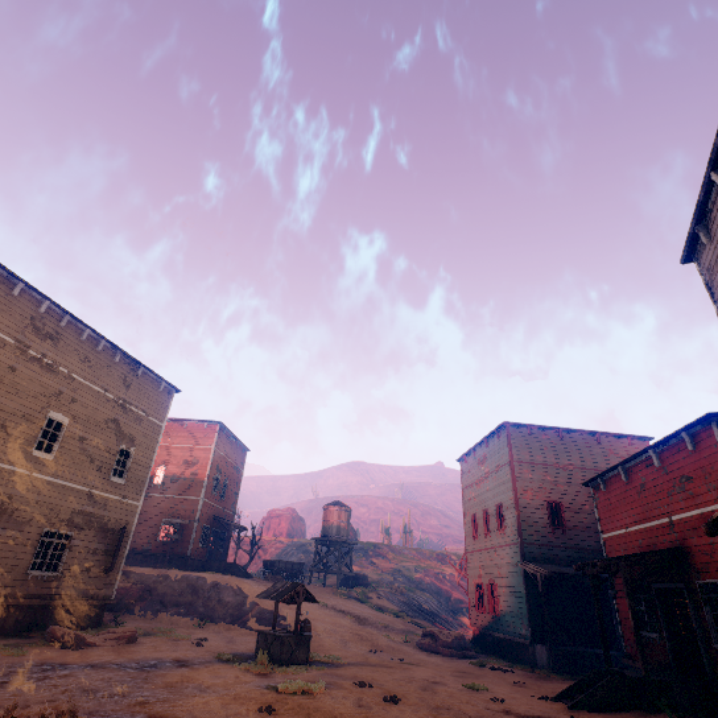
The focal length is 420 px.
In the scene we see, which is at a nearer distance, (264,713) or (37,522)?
(264,713)

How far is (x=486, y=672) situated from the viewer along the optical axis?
16490 mm

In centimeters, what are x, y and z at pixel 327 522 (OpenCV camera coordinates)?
(-284, 1408, 3693)

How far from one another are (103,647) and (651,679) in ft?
52.9

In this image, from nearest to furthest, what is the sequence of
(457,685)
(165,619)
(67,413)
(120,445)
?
(457,685)
(67,413)
(120,445)
(165,619)

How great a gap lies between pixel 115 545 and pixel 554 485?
71.2ft

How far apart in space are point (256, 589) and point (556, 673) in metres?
15.8

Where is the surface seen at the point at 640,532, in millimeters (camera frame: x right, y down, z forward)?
(9515, 5887, 15148)

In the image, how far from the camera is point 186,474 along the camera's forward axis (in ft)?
109

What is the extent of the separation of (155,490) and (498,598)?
83.3ft

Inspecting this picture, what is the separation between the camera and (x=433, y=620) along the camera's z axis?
33857 millimetres

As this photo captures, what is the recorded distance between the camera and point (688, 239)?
1167 centimetres

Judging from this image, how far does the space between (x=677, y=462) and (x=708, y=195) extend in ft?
25.0

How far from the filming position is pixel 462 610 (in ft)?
140

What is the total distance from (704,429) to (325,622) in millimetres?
19672

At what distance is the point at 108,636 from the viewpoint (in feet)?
47.9

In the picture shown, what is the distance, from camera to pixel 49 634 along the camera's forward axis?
43.5ft

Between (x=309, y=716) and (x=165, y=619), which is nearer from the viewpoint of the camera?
(x=309, y=716)

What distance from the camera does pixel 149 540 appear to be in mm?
31024

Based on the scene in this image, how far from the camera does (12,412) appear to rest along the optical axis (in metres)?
14.4

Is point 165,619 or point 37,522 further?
point 165,619

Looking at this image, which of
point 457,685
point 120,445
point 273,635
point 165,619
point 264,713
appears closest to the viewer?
point 264,713

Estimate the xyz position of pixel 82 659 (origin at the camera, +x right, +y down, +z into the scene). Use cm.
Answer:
(-781, 843, 1172)
